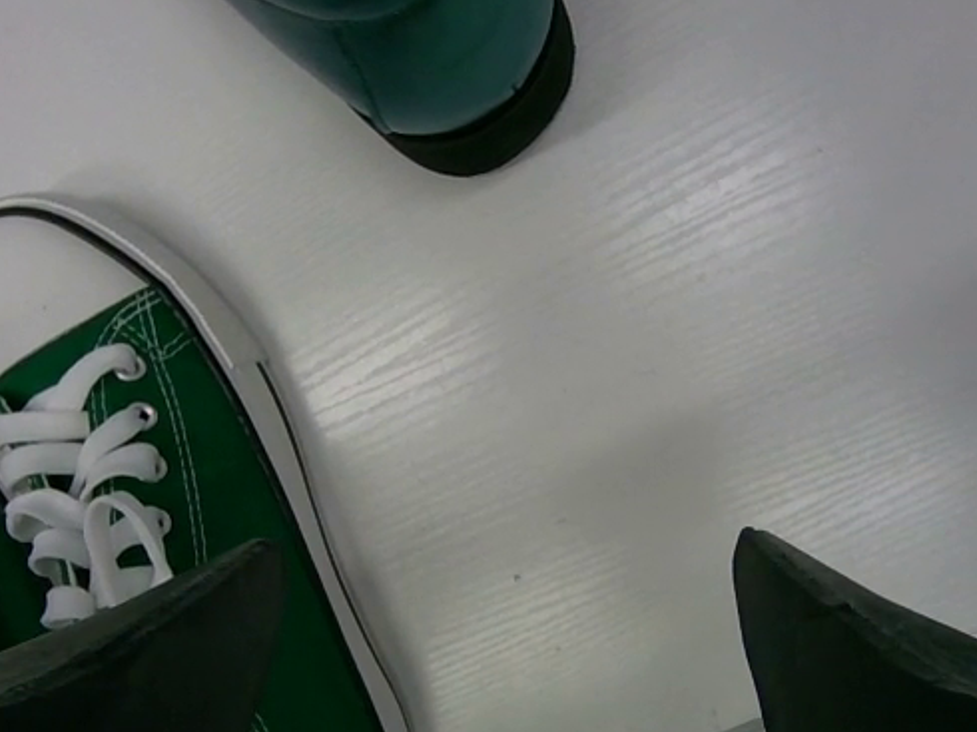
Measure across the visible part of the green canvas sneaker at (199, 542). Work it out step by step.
Real size ≈ 8.6 cm
Endpoints: (47, 601), (312, 500)
Size in pixels = √((312 - 47)² + (601 - 500)²) = 284 px
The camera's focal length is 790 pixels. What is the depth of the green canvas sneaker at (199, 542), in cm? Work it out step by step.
Distance from the camera = focal length · real size / size in pixels = 790 · 8.6 / 284 = 23.9 cm
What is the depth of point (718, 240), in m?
0.263
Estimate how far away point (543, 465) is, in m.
0.281
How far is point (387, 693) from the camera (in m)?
0.286
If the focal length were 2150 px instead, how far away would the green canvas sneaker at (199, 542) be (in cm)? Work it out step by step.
Distance from the camera = focal length · real size / size in pixels = 2150 · 8.6 / 284 = 65.1 cm
